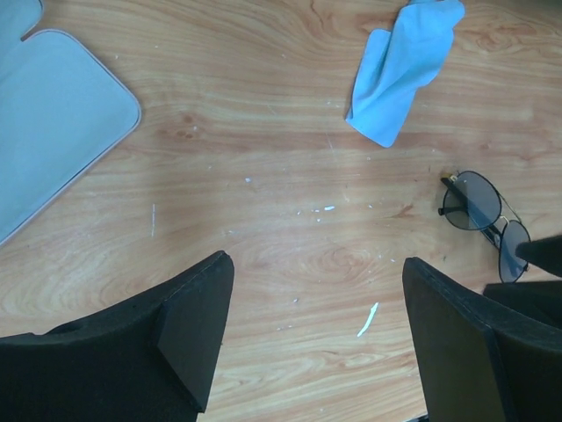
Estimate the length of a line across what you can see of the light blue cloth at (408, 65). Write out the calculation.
Actual size ~ 6.5 cm
Opposite edges: (368, 41), (431, 80)
Size in pixels = sqrt((431 - 368)**2 + (80 - 41)**2) = 74 px
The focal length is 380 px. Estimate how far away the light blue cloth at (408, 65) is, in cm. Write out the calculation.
Distance from the camera = focal length * actual size / size in pixels = 380 * 6.5 / 74 = 33.4 cm
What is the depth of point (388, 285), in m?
0.339
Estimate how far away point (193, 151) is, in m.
0.264
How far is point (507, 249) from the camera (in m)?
0.385
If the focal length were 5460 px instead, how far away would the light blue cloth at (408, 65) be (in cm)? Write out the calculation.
Distance from the camera = focal length * actual size / size in pixels = 5460 * 6.5 / 74 = 479.6 cm
